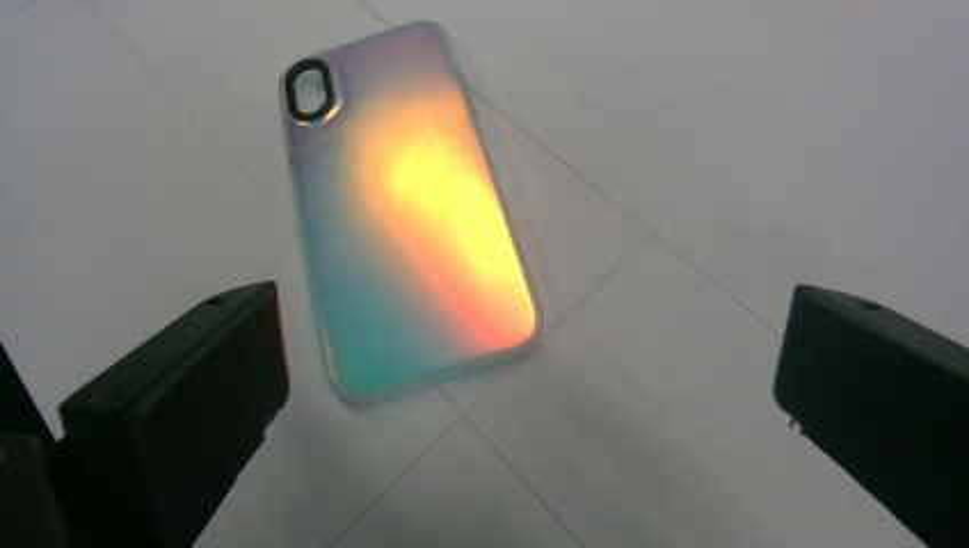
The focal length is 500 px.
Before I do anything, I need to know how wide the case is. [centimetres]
About 7.3 centimetres
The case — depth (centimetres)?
About 17.2 centimetres
